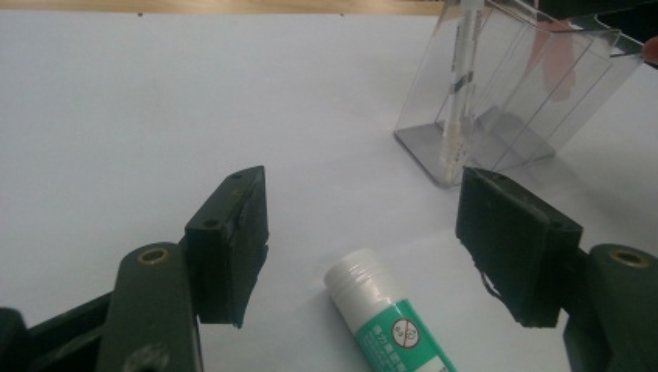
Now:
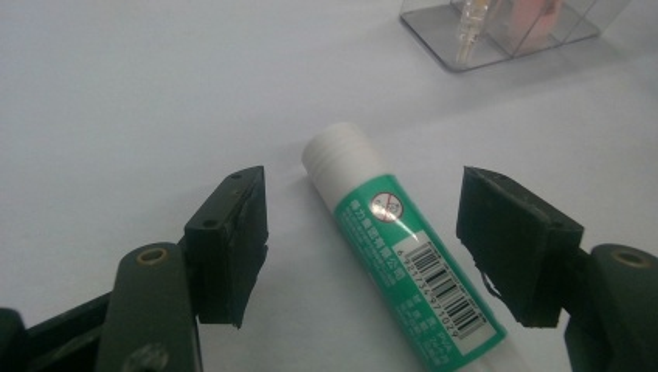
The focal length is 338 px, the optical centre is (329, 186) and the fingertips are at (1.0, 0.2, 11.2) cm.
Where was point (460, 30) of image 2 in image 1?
[443, 148]
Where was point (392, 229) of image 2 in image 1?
[411, 355]
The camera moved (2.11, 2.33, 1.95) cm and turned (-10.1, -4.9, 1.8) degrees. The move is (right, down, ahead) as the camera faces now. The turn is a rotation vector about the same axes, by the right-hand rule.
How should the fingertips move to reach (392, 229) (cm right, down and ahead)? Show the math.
Same point in image 1: (411, 355)
Lens distortion: small
With the camera's turn undone = (411, 355) rotated by (10.1, 4.9, -1.8) degrees = (440, 286)
Shift in y = 286 - 229 = 57 px
Pixels from centre = 286 - 186 = 100 px
Depth = (focal length * move down - pixels from centre * move ahead) / shift = (338 * 2.33 - 100 * 1.95) / 57 = (787.54 - 195) / 57 = 592.54 / 57 = 10.4 cm
Right of the camera = (x - centre x) * depth / focal length = (392 - 329) * 10.4 / 338 = 1.9 cm
Down from the camera = (y - centre y) * depth / focal length = (229 - 186) * 10.4 / 338 = 1.3 cm
Offset = (right, down, depth) - fingertips = (1.9, 1.3, 10.4) - (1.0, 0.2, 11.2) = (0.9, 1.1, -0.8) cm
Between the fingers? yes
